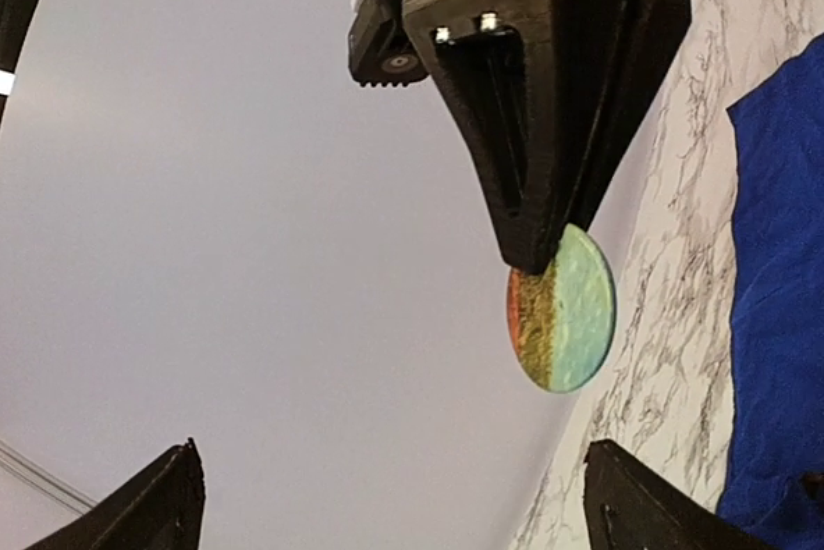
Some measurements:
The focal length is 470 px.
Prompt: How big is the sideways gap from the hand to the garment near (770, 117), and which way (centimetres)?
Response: Roughly 29.2 centimetres right for the garment near (770, 117).

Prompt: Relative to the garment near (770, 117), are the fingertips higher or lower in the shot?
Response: The fingertips are lower in the shot.

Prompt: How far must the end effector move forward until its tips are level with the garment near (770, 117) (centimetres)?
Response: It's 22.1 centimetres.

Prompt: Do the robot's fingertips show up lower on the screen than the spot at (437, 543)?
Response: No.

